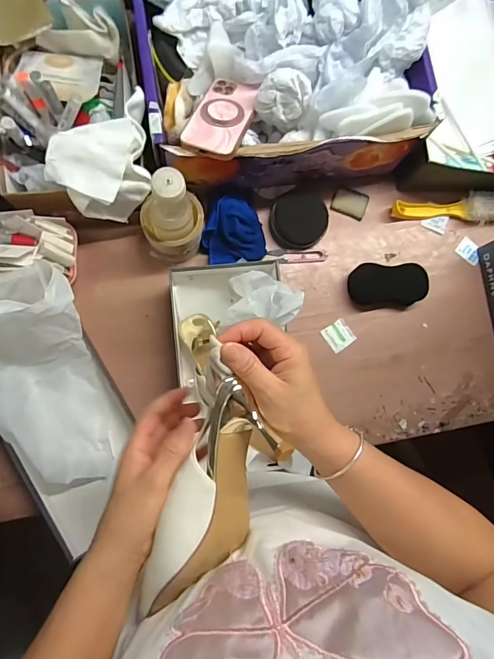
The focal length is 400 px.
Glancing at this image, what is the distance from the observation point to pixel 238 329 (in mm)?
330

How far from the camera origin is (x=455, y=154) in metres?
0.701

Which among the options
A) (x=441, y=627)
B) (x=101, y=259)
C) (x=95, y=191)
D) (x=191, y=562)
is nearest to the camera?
(x=441, y=627)

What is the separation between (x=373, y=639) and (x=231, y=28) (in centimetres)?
66.6

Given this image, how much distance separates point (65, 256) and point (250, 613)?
481mm

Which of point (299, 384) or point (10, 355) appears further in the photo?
point (10, 355)

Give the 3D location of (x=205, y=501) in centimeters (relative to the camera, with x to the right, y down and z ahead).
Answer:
(-3.4, 14.1, 33.2)

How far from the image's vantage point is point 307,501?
16.33 inches

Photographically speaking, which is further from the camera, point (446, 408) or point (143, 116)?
point (446, 408)

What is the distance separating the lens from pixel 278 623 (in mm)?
254

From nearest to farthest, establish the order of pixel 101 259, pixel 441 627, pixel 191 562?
pixel 441 627 < pixel 191 562 < pixel 101 259

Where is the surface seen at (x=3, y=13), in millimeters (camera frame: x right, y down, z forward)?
(-334, -433, 552)

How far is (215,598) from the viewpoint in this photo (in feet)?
0.939

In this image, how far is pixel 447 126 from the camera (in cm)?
69.2

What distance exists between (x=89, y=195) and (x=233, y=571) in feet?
1.489

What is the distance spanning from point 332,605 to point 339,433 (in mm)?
130

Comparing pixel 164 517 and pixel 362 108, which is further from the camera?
pixel 362 108

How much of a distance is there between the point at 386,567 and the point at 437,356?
1.532ft

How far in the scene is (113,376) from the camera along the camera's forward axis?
24.35 inches

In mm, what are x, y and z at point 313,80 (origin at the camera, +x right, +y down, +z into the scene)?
(92, -344, 556)

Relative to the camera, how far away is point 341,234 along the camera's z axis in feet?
2.202

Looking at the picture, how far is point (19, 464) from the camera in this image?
553 millimetres

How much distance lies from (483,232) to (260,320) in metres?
0.576
